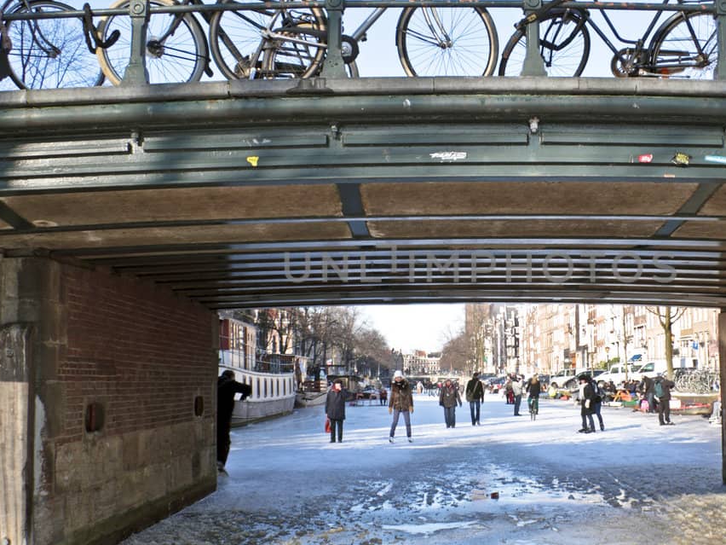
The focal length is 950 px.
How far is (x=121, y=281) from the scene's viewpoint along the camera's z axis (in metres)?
11.1

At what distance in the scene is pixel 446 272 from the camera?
476 inches

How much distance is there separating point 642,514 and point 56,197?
796 cm

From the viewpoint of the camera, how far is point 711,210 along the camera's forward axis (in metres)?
7.36

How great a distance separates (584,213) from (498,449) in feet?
48.6

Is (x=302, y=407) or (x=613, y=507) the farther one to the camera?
(x=302, y=407)

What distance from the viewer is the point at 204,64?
8094 mm

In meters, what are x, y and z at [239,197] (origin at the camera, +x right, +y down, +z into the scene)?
(-0.91, -0.56, 7.20)

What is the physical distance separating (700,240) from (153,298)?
22.5ft

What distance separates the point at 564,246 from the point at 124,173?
455 cm

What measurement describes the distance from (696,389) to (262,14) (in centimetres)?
3301

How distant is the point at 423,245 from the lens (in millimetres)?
9408

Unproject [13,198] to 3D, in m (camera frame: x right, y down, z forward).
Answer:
(-2.52, -0.54, 7.27)

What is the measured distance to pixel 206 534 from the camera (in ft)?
36.5

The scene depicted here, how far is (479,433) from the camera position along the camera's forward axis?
27.9 m

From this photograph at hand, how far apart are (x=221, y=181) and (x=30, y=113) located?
1.38 m

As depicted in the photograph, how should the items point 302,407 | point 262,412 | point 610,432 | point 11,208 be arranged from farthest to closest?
point 302,407 → point 262,412 → point 610,432 → point 11,208

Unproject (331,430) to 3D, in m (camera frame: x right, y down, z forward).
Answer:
(-0.84, 4.31, 26.34)

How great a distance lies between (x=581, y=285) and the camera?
509 inches

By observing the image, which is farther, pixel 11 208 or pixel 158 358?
pixel 158 358

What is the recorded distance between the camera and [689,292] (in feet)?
43.0

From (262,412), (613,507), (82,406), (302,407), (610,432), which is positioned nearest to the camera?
(82,406)

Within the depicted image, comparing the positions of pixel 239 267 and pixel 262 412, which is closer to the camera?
pixel 239 267
